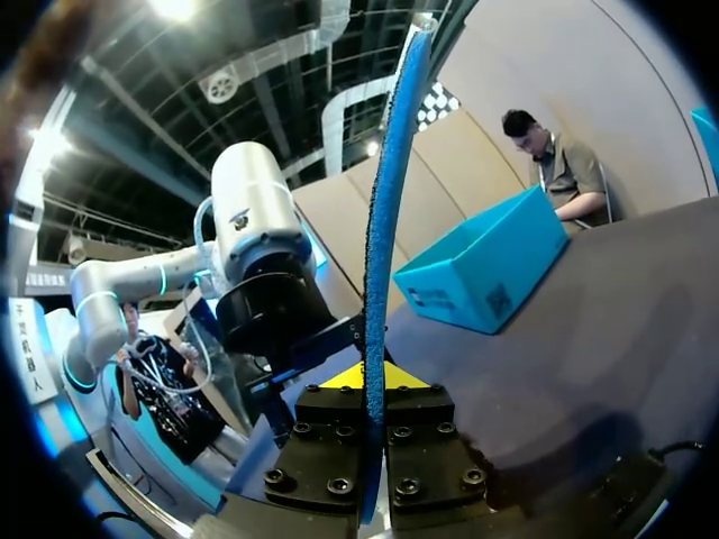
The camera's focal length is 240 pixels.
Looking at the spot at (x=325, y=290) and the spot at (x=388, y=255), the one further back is the spot at (x=325, y=290).
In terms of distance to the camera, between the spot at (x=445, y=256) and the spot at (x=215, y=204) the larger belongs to the spot at (x=445, y=256).
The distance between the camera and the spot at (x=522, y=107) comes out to 107 cm.
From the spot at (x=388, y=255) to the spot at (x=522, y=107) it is 182 cm.
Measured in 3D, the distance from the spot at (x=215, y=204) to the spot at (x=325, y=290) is 170 cm.
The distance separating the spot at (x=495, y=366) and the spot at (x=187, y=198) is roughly 563 cm.
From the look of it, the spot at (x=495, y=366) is 27 cm from the camera.
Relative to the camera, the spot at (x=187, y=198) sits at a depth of 363 cm.
